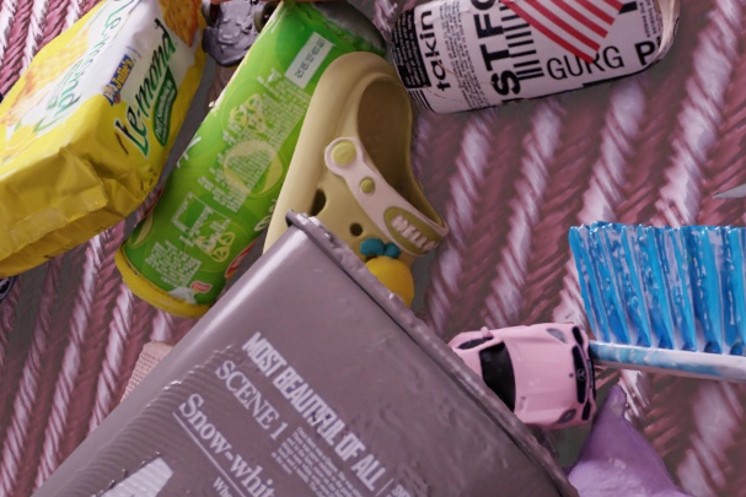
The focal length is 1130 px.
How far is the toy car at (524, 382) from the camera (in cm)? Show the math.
Edge pixels: (449, 345), (588, 345)
Real span ≈ 7.2 cm
Apparent span = 588 - 449 = 139 px
Distance from the camera = focal length × real span / apparent span = 1130 × 7.2 / 139 = 58.5 cm
